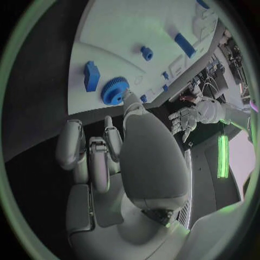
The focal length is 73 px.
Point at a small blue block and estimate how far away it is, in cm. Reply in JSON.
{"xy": [91, 76], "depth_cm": 6.4}
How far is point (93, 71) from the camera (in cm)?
6.6
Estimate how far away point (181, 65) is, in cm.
16.9
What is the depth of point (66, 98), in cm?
9.3
